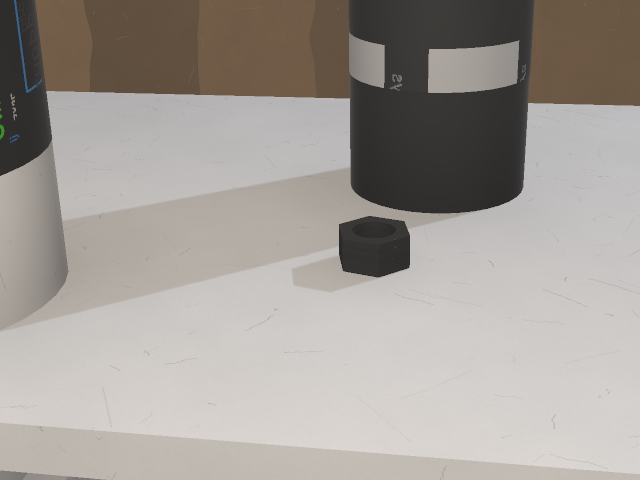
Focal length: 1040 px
The nut at [374, 246] is at a depth of 29.0 cm.
The surface at [511, 391] is at a depth of 23.6 cm.
The surface at [589, 236] is at a depth of 31.8 cm.
The surface at [588, 434] is at a depth of 21.9 cm.
The surface at [311, 85] is at a depth of 76.1 cm.
The surface at [241, 443] is at a depth of 21.9 cm.
The distance of the surface at [589, 236] from the nut at [374, 246] is about 7.3 cm.
